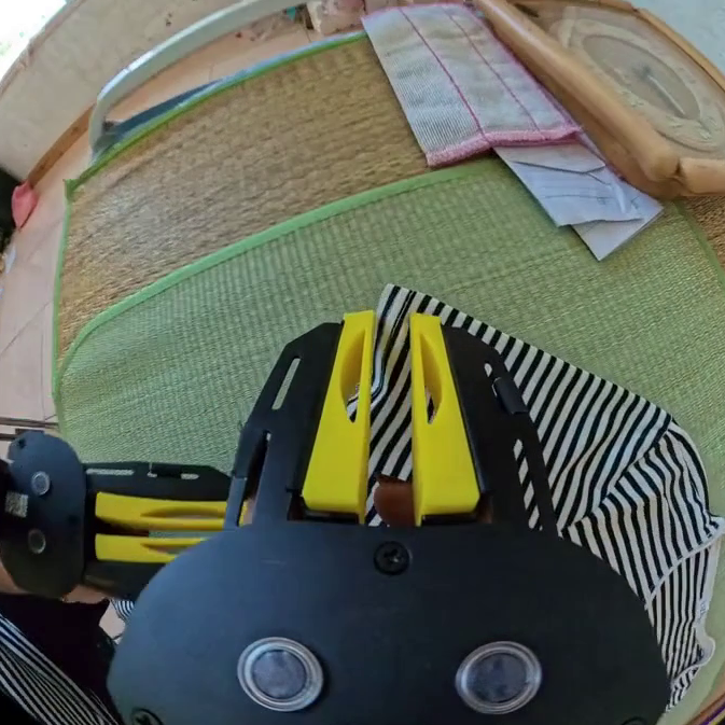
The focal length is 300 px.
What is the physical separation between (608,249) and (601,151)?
0.318 feet

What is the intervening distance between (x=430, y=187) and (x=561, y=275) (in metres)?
0.117

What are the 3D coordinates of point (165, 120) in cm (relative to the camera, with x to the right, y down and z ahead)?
(-27.5, -30.7, 27.0)

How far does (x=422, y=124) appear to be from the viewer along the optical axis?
20.0 centimetres

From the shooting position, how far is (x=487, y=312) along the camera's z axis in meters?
0.180

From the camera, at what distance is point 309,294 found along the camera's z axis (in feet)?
0.672

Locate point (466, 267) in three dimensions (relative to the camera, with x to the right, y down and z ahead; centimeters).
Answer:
(6.9, -6.2, 18.6)

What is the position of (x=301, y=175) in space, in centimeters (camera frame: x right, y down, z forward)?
(-5.5, -15.7, 22.3)

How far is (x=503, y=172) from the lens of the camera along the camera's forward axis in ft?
0.619

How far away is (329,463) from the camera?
7.1cm

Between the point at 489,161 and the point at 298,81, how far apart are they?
0.796 feet

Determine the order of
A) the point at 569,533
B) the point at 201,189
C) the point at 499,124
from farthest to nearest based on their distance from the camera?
1. the point at 201,189
2. the point at 499,124
3. the point at 569,533

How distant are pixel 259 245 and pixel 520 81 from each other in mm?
295

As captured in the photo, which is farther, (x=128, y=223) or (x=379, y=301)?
(x=128, y=223)

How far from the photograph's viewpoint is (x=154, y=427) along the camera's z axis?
0.703 feet

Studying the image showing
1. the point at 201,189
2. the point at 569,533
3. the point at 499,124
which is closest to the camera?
the point at 569,533

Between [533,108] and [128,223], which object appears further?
[128,223]

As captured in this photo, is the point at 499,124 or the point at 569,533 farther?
the point at 499,124

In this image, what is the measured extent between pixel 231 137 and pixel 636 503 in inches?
18.93

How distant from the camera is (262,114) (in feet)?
0.802

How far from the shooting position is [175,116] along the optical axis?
27.0 centimetres

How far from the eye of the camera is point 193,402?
210mm

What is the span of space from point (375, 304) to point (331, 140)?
0.165 meters
